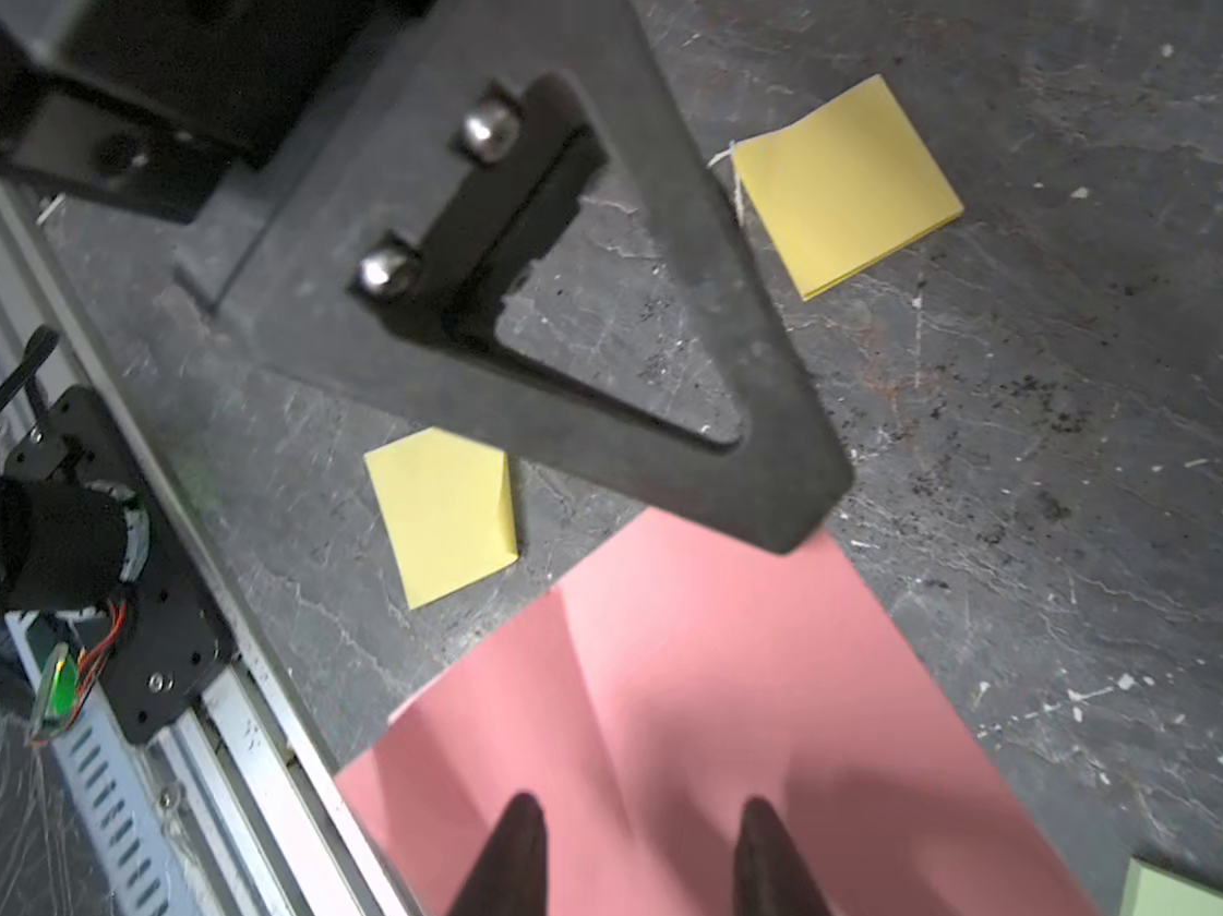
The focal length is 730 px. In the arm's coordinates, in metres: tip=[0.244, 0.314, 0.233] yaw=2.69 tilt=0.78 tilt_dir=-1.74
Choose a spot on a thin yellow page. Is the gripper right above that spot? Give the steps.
Thin yellow page: at (841, 179)
Spot straight below the gripper: (668, 813)
Gap right in the picture ≈ 0.033 m
Gap up in the picture ≈ 0.212 m
Picture right, in the arm's axes = (cos(yaw), sin(yaw)) = (cos(2.69), sin(2.69)) = (-0.900, 0.436)
Picture up, in the arm's axes = (-sin(yaw), cos(yaw)) = (-0.436, -0.900)
Move = gap right × picture right + gap up × picture up = 0.033 × (-0.900, 0.436) + 0.212 × (-0.436, -0.900) = (-0.122, -0.176) m
New position = tip + move = (0.244, 0.314) + (-0.122, -0.176) = (0.122, 0.138) m
Distance to move = √((-0.122)² + (-0.176)²) = 0.214 m
Lined up (within 0.02 m)? 0.214 ≥ 0.02, so no
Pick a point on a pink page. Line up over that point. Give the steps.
Pink page: at (710, 674)
Spot straight below the gripper: (668, 813)
Gap right in the picture ≈ 0.006 m
Gap up in the picture ≈ 0.017 m
Picture right, in the arm's axes = (cos(yaw), sin(yaw)) = (cos(2.69), sin(2.69)) = (-0.900, 0.436)
Picture up, in the arm's axes = (-sin(yaw), cos(yaw)) = (-0.436, -0.900)
Move = gap right × picture right + gap up × picture up = 0.006 × (-0.900, 0.436) + 0.017 × (-0.436, -0.900) = (-0.013, -0.013) m
New position = tip + move = (0.244, 0.314) + (-0.013, -0.013) = (0.231, 0.301) m
Distance to move = √((-0.013)² + (-0.013)²) = 0.018 m
Lined up to begin with (within 0.02 m)? 0.018 < 0.02, so yes
